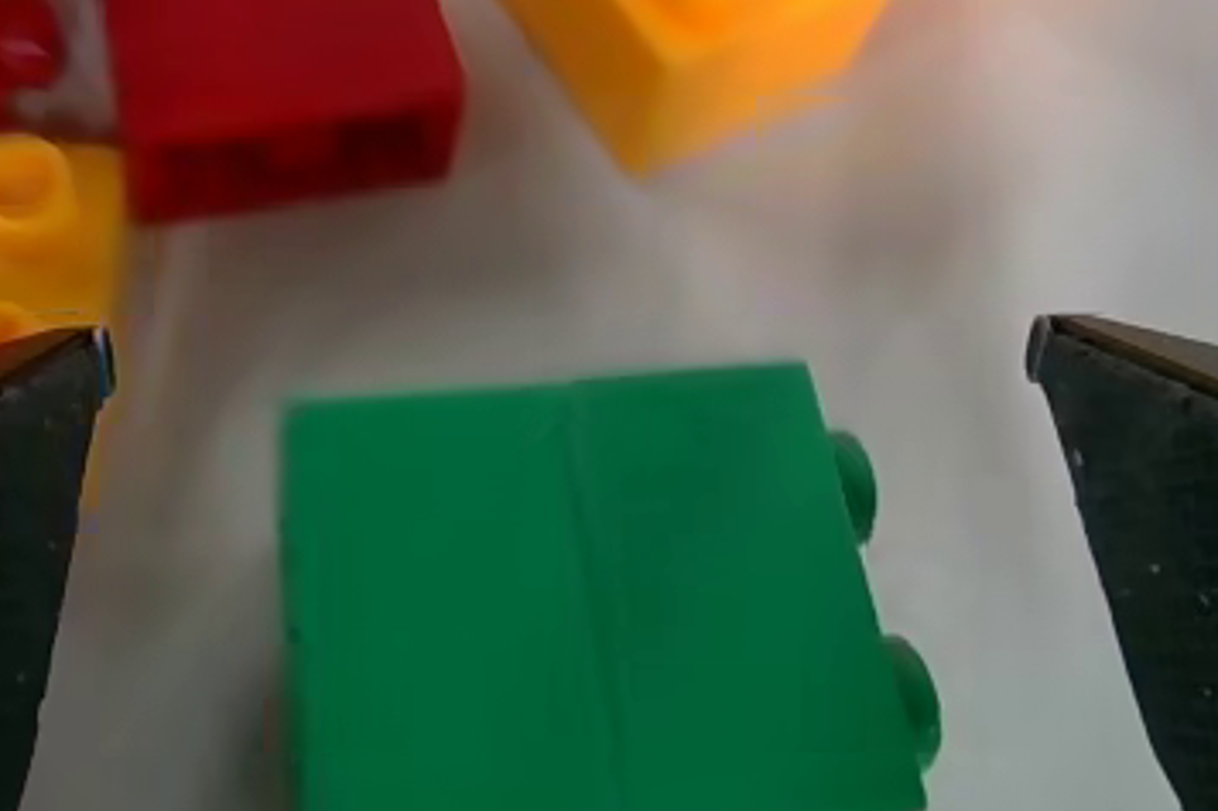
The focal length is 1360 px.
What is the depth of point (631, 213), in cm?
14.4
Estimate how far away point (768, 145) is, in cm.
15.0
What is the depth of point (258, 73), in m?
0.125
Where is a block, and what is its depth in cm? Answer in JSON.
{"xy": [275, 29], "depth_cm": 12.8}
